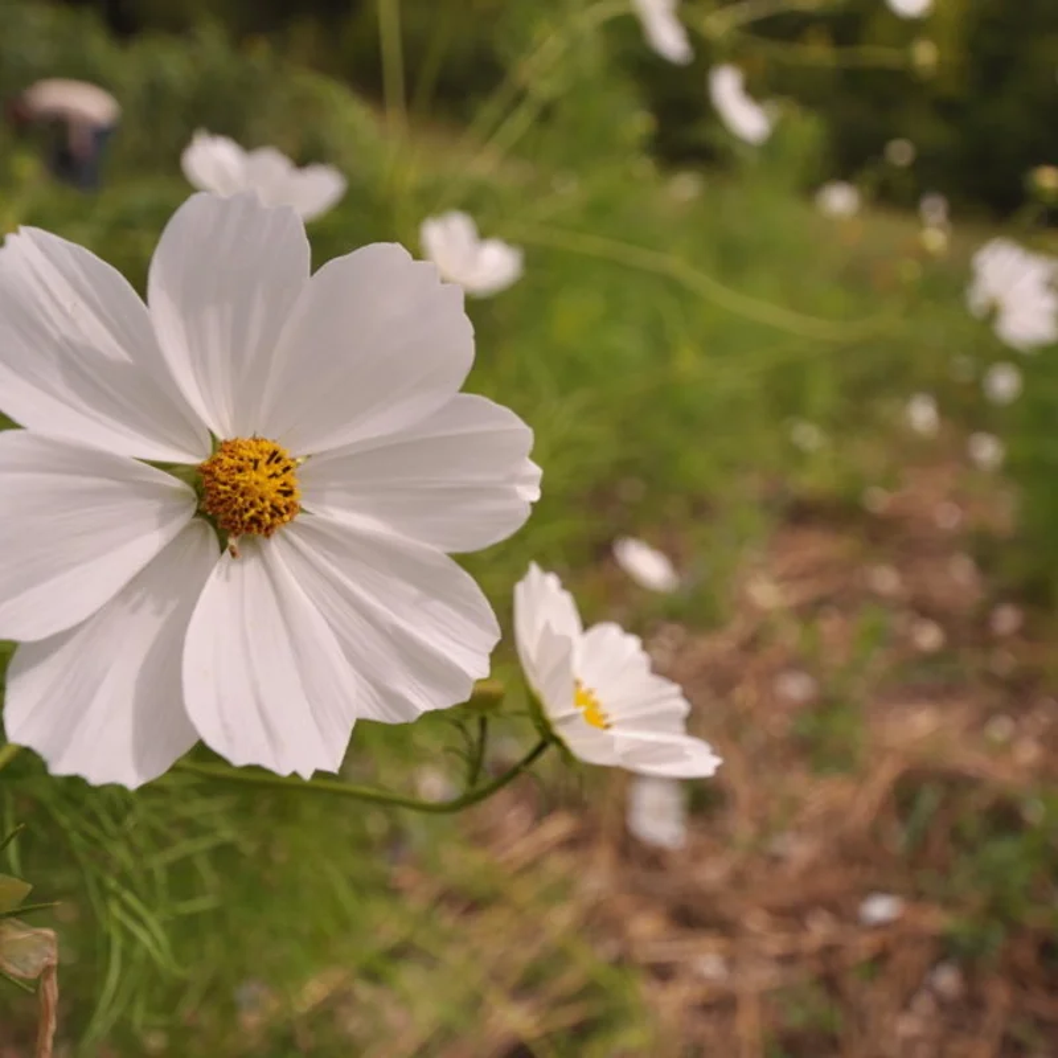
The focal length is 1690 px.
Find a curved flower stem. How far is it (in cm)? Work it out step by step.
Location: (364, 788)
Edges: (173, 767), (528, 767)
Size in the image = 528 − 173 = 355 px
True size ≈ 5.4 cm
Distance = focal length × true size / size in the image = 1690 × 5.4 / 355 = 25.7 cm
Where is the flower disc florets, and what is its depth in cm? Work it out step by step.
Location: (250, 487)
Edges: (208, 459), (294, 516)
Size in the image = √((294 − 208)² + (516 − 459)²) = 103 px
True size ≈ 1.5 cm
Distance = focal length × true size / size in the image = 1690 × 1.5 / 103 = 24.6 cm
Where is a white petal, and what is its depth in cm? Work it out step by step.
Location: (226, 303)
Edges: (218, 435), (234, 197)
Size in the image = √((234 − 218)² + (435 − 197)²) = 239 px
True size ≈ 3.3 cm
Distance = focal length × true size / size in the image = 1690 × 3.3 / 239 = 23.3 cm
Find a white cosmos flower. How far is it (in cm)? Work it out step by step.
Location: (602, 688)
Edges: (515, 587), (689, 778)
Size in the image = √((689 − 515)² + (778 − 587)²) = 258 px
True size ≈ 4.3 cm
Distance = focal length × true size / size in the image = 1690 × 4.3 / 258 = 28.2 cm
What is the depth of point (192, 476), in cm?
25.3
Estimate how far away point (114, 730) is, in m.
0.222
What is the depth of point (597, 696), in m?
0.301
